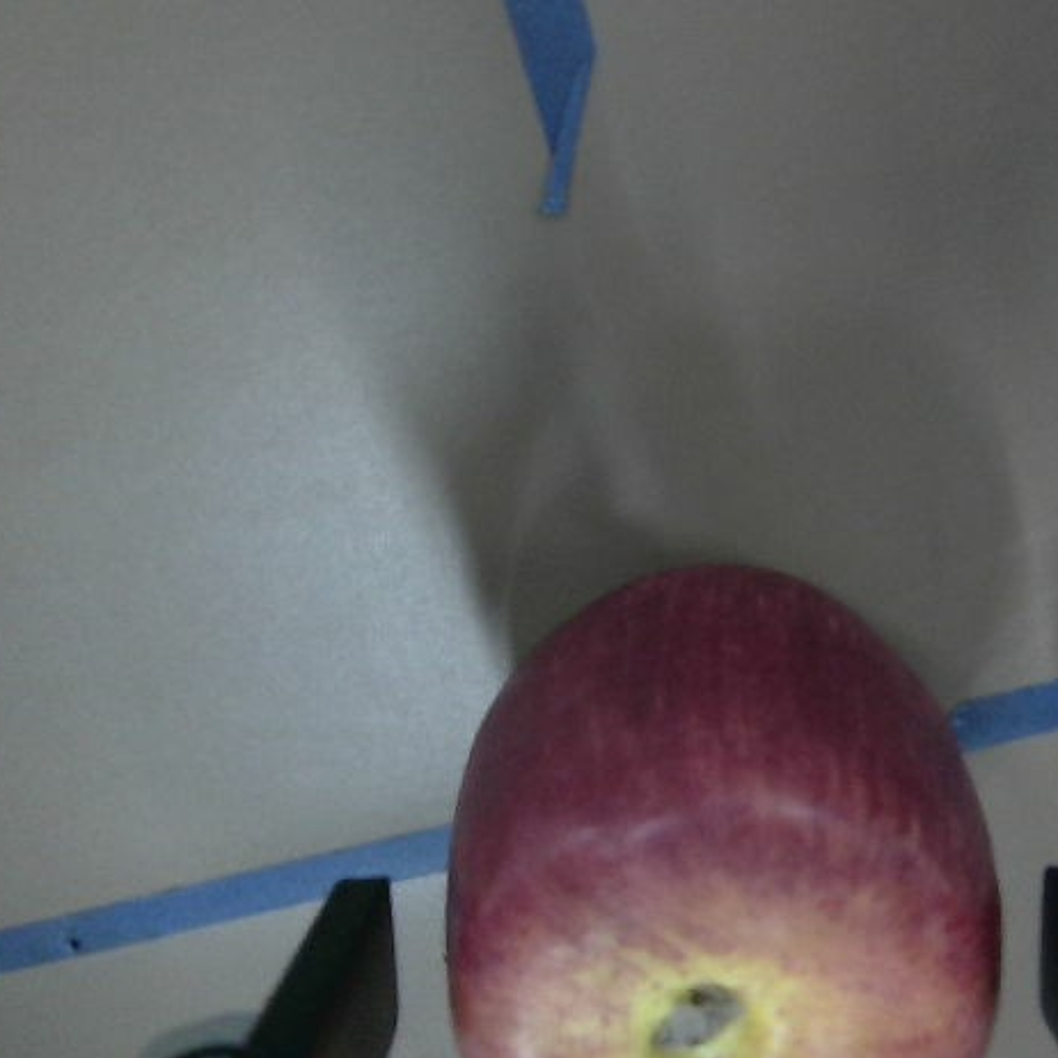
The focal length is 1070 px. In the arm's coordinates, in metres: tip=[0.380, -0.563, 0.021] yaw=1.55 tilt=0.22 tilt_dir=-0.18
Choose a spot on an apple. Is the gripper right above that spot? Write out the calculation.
Apple: pixel (722, 857)
Going straight down, the gripper lands at: (705, 794)
Gap right in the image: about 0.000 m
Gap up in the image: about 0.030 m, after correcting for the viewing angle (in raw pixels, the point is below the landing spot)
Image right, in the arm's axes = (cos(yaw), sin(yaw)) = (cos(1.55), sin(1.55)) = (0.021, 1.000)
Image up, in the arm's axes = (-sin(yaw), cos(yaw)) = (-1.000, 0.021)
Move = gap right * image right + gap up * image up = 0.000 * (0.021, 1.000) + 0.030 * (-1.000, 0.021) = (-0.030, 0.001) m
Target = tip + move = (0.380, -0.563) + (-0.030, 0.001) = (0.350, -0.562) m
Distance to move = sqrt((-0.030)^2 + 0.001^2) = 0.030 m
Lined up (within 0.02 m)? 0.030 >= 0.02, so no
